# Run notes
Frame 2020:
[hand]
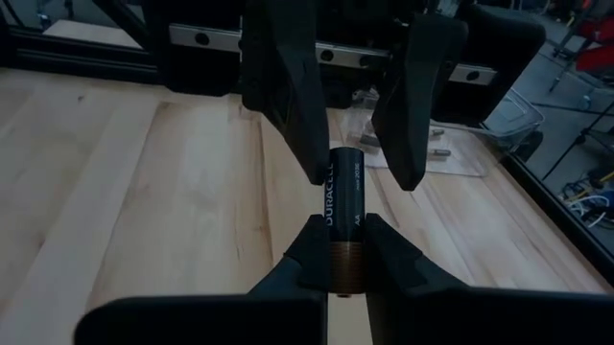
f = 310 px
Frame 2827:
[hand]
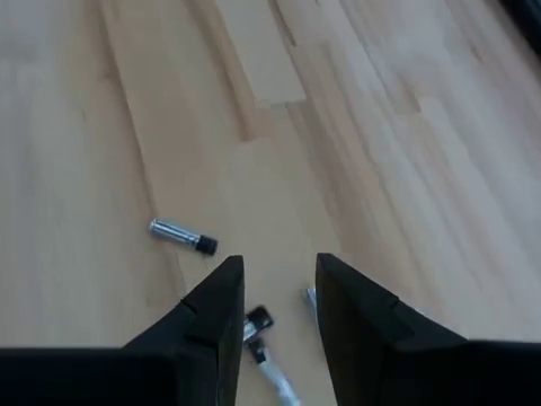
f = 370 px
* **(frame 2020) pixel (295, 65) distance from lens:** 4.8 inches
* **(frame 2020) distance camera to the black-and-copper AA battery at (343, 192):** 4.2 inches
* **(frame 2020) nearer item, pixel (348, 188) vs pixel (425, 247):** Pixel (348, 188)
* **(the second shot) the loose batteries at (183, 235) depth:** 8.8 inches
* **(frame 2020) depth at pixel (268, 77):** 5.8 inches
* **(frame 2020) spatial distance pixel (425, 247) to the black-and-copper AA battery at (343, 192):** 10.5 inches
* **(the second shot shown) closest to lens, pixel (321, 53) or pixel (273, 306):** Pixel (273, 306)
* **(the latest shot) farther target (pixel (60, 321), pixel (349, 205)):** Pixel (349, 205)
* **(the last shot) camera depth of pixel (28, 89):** 9.3 inches
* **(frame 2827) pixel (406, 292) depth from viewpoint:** 10.1 inches
